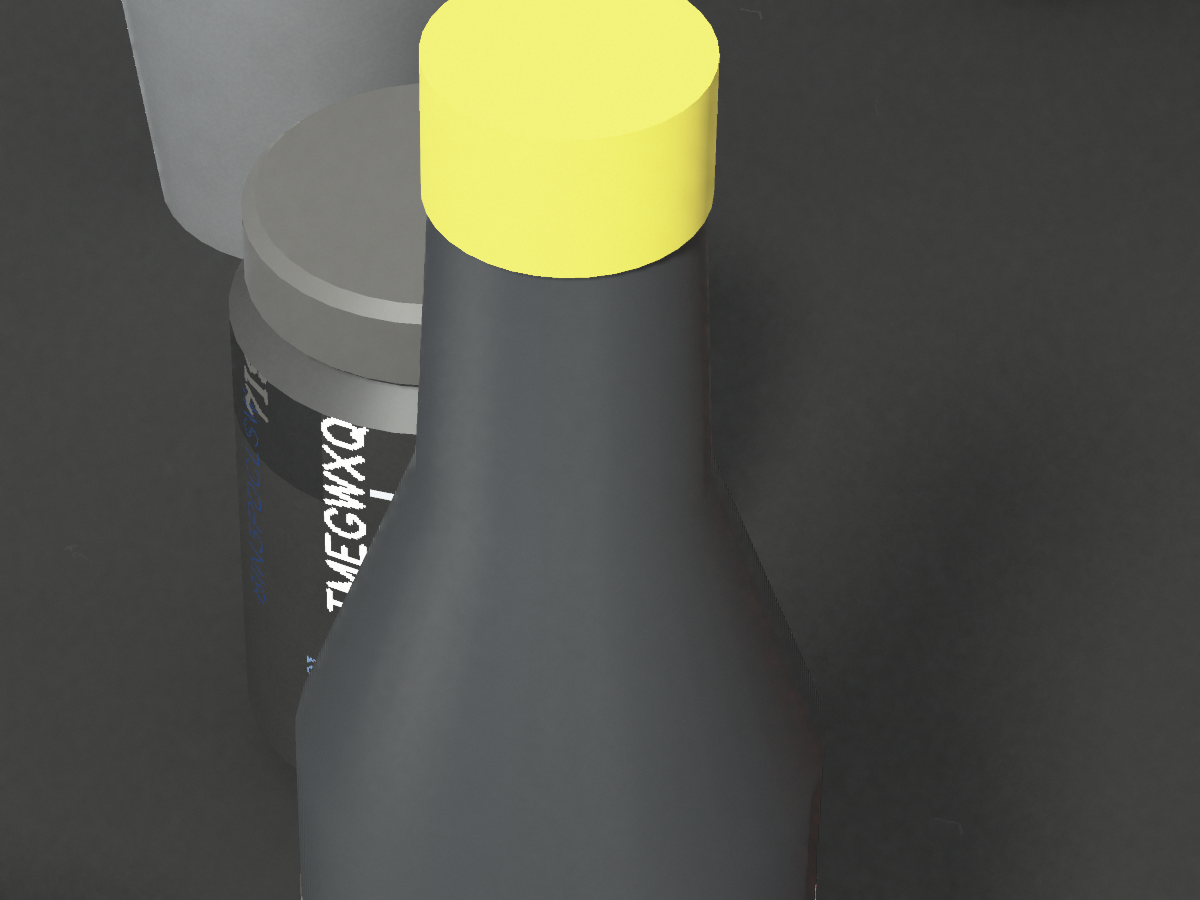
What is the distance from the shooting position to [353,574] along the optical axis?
2.149 feet

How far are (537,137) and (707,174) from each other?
0.023 metres

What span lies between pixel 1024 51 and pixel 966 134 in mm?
30

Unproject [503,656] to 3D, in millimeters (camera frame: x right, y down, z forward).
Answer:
(-10, 22, 475)

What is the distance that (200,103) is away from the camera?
0.773m

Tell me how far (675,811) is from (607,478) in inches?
1.63

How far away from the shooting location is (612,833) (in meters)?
0.482

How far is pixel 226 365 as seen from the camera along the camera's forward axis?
77.4 centimetres

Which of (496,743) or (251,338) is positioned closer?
(496,743)

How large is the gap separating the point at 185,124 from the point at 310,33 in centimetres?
3.7

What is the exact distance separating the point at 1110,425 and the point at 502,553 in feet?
1.019

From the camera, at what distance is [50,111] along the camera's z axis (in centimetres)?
83.0

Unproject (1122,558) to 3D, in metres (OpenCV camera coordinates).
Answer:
(0.086, 0.018, 0.739)

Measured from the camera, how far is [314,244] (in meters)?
0.635

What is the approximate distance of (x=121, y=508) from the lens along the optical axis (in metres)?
0.745

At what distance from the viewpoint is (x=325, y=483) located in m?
0.646

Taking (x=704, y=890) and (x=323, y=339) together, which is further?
(x=323, y=339)

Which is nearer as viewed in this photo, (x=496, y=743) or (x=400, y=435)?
(x=496, y=743)

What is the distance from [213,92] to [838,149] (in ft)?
0.405

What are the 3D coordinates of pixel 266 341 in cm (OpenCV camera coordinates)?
(-4.8, -1.6, 64.6)

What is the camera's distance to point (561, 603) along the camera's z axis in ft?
1.548
